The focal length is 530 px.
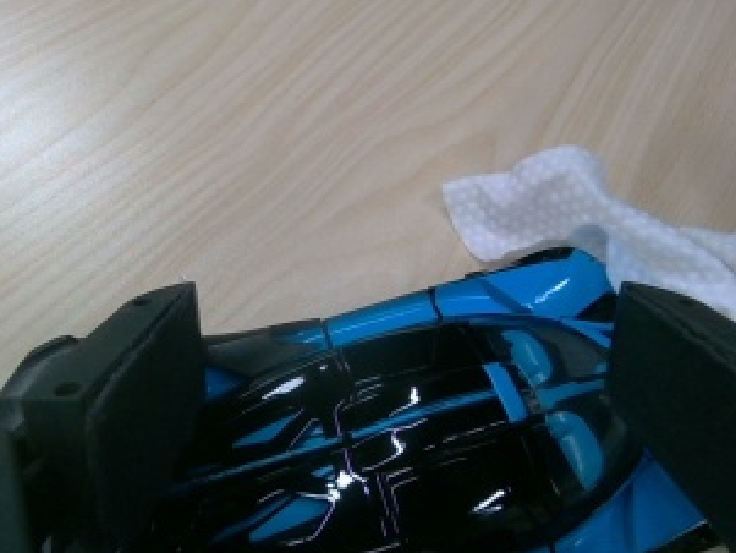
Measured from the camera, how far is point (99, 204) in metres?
0.16

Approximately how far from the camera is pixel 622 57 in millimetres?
223

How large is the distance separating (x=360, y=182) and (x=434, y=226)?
2.8 centimetres

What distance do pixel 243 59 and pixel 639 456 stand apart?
7.39 inches

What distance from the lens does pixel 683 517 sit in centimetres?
9.2

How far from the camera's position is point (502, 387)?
0.09 meters

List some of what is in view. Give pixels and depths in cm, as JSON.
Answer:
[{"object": "blue-and-black toy car", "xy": [424, 429], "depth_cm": 8.8}]

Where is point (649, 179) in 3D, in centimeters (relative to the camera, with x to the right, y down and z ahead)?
(9.4, -3.2, 18.0)

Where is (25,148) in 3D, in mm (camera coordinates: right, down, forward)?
(-113, -42, 170)

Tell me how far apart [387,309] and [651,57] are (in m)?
0.19

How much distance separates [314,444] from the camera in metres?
0.09

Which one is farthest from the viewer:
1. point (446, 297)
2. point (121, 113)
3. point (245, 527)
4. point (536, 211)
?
point (121, 113)

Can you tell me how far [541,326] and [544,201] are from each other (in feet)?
0.16

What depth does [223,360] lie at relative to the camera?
0.10 meters

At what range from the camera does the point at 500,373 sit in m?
0.10

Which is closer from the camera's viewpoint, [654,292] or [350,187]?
[654,292]

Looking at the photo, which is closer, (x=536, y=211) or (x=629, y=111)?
(x=536, y=211)

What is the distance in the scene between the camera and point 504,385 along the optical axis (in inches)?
3.68
